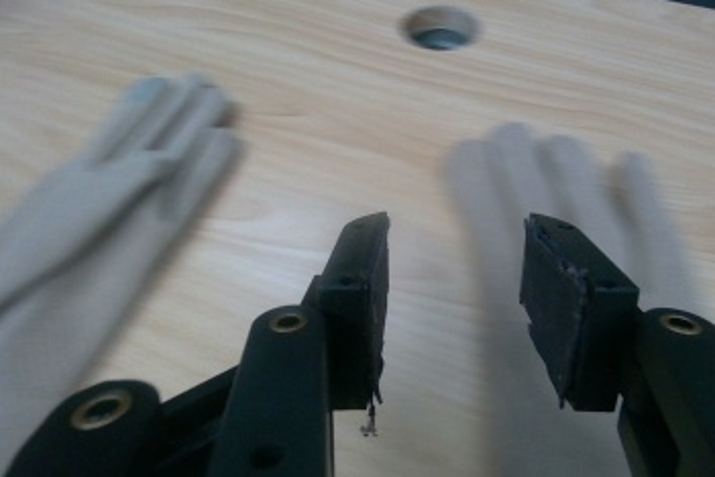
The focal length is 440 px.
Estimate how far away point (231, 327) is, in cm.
17.2
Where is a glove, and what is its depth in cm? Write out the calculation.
Position in the image: (72, 253)
Endpoints: (10, 217), (132, 303)
Apparent size = √((132 − 10)² + (303 − 217)²) = 149 px
Actual size ≈ 6.2 cm
Distance = focal length × actual size / apparent size = 440 × 6.2 / 149 = 18.3 cm
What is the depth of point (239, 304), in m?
0.177
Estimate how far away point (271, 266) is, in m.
0.186
